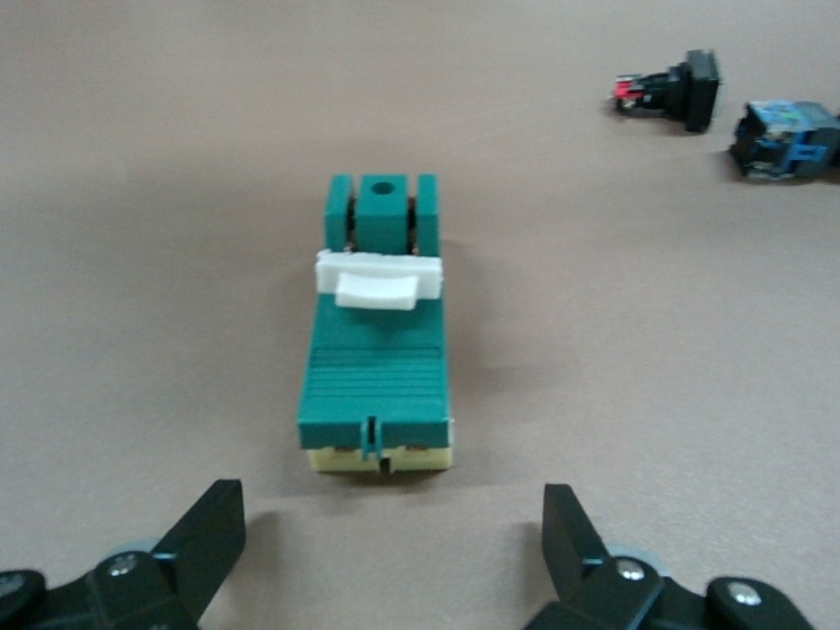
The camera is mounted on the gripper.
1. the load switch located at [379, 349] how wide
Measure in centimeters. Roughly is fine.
4 cm
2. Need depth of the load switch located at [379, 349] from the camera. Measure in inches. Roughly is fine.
6 in
